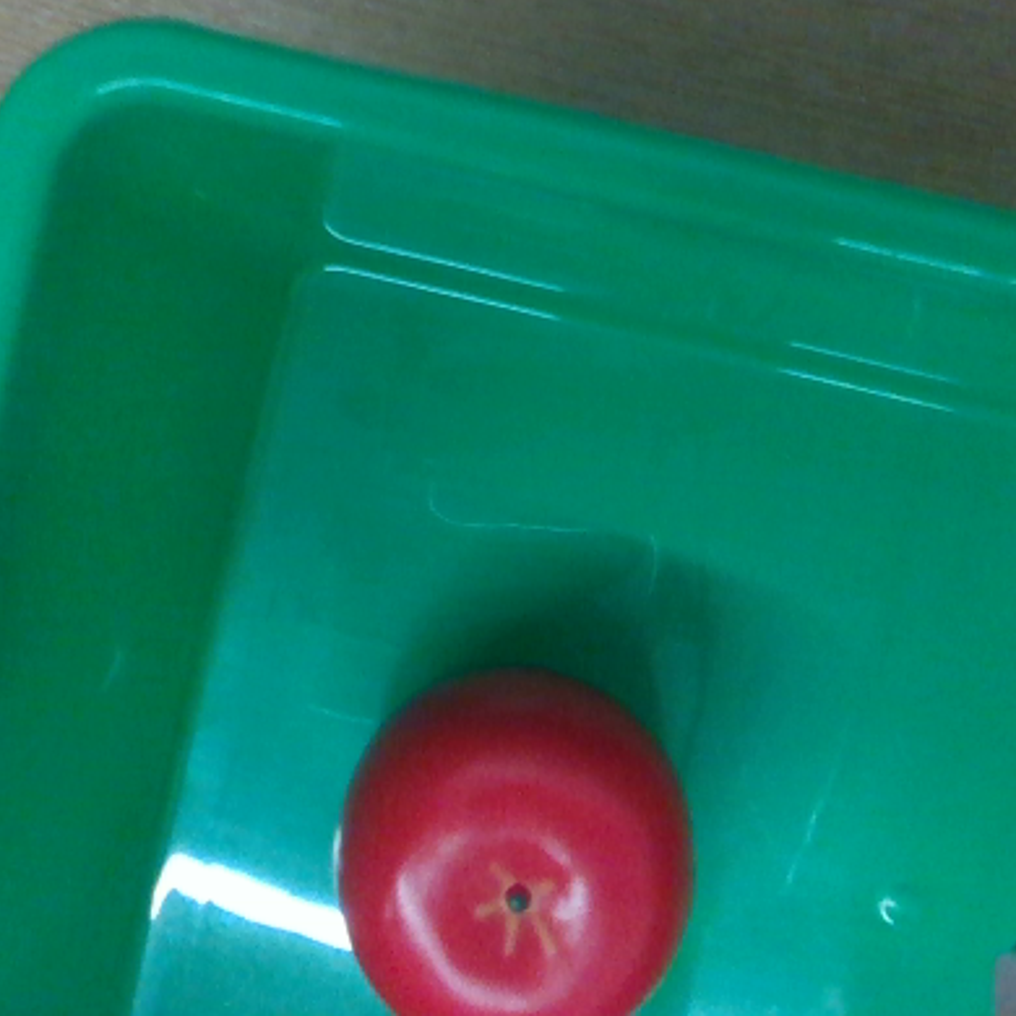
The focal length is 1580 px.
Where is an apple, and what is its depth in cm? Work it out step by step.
Position in the image: (517, 847)
Edge pixels: (339, 844), (689, 844)
Apparent span = 689 - 339 = 350 px
Actual span ≈ 7.0 cm
Depth = focal length * actual span / apparent span = 1580 * 7.0 / 350 = 31.6 cm
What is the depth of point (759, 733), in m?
0.375
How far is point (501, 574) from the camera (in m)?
0.374
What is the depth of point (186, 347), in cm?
31.6
